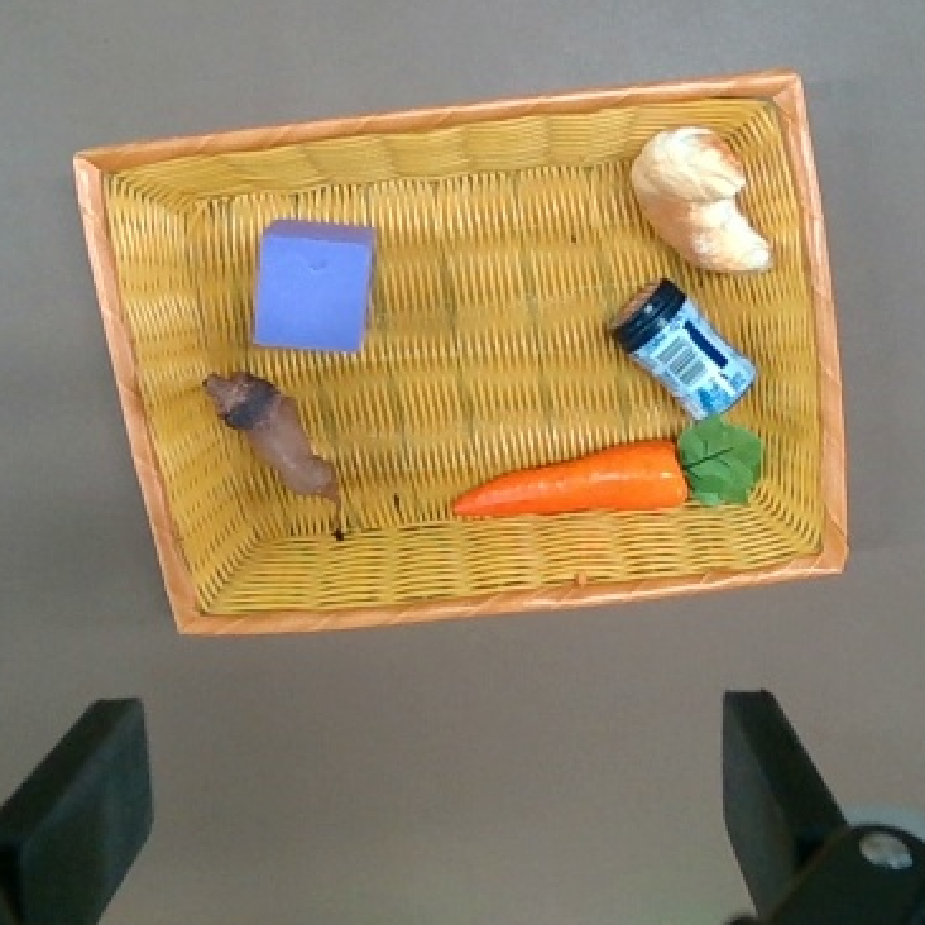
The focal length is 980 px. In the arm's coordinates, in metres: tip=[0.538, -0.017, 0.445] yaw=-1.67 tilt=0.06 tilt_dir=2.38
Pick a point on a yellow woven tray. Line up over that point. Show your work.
Yellow woven tray: at (489, 372)
Going straight down, the gripper lands at: (504, 332)
Gap right in the picture: about -0.011 m
Gap up in the picture: about -0.025 m
Picture right, in the arm's axes = (cos(yaw), sin(yaw)) = (cos(-1.67), sin(-1.67)) = (-0.099, -0.995)
Picture up, in the arm's axes = (-sin(yaw), cos(yaw)) = (0.995, -0.099)
Move = gap right * picture right + gap up * picture up = -0.011 * (-0.099, -0.995) + (-0.025) * (0.995, -0.099) = (-0.024, 0.013) m
Target = tip + move = (0.538, -0.017) + (-0.024, 0.013) = (0.514, -0.004) m
Distance to move = sqrt((-0.024)^2 + 0.013^2) = 0.027 m
Lined up before moving (within 0.02 m)? 0.027 >= 0.02, so no
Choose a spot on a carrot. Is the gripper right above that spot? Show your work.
Carrot: at (625, 476)
Going straight down, the gripper lands at: (504, 332)
Gap right in the picture: about 0.071 m
Gap up in the picture: about -0.083 m
Picture right, in the arm's axes = (cos(yaw), sin(yaw)) = (cos(-1.67), sin(-1.67)) = (-0.099, -0.995)
Picture up, in the arm's axes = (-sin(yaw), cos(yaw)) = (0.995, -0.099)
Move = gap right * picture right + gap up * picture up = 0.071 * (-0.099, -0.995) + (-0.083) * (0.995, -0.099) = (-0.090, -0.062) m
Target = tip + move = (0.538, -0.017) + (-0.090, -0.062) = (0.448, -0.079) m
Distance to move = sqrt((-0.090)^2 + (-0.062)^2) = 0.109 m
Lined up (within 0.02 m)? 0.109 >= 0.02, so no
